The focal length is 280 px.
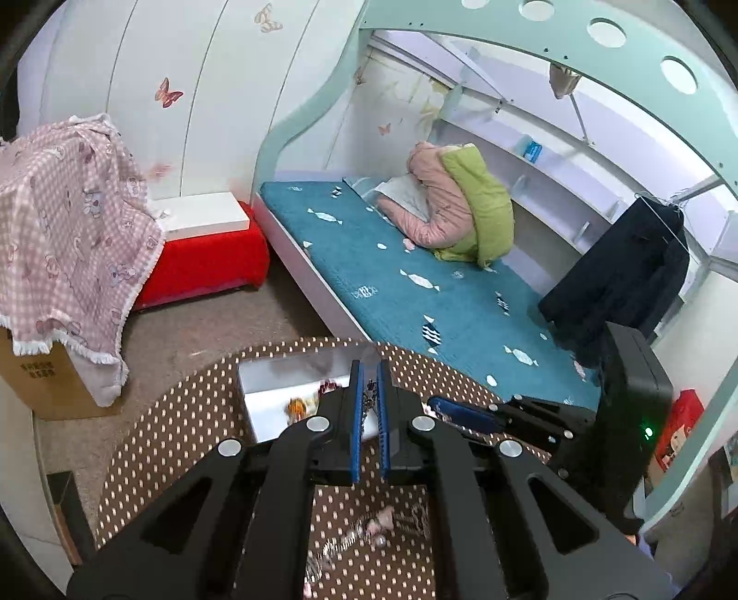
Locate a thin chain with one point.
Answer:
(367,406)

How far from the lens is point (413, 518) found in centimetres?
22.0

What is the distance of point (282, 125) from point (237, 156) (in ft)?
0.851

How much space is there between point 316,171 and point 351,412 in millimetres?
1584

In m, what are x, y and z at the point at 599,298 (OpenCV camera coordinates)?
(0.999, 0.005, 0.929)

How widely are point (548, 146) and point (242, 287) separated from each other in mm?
1872

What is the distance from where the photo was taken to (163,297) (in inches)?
37.95

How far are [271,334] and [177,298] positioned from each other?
464mm

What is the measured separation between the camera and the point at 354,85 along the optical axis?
117.5cm

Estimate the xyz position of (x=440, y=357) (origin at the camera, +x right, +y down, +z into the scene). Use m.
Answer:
(0.215, 0.182, 0.825)

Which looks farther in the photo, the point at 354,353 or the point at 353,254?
the point at 353,254

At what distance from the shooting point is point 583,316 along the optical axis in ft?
3.305

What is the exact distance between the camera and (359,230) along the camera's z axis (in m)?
1.243

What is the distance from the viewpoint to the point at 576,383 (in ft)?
3.161

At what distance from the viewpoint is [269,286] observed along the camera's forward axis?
140.2 centimetres

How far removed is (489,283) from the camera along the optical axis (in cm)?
133.1

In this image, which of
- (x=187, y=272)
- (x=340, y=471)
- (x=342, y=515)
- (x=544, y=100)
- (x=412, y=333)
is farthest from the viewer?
(x=544, y=100)

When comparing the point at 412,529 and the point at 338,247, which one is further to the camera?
the point at 338,247
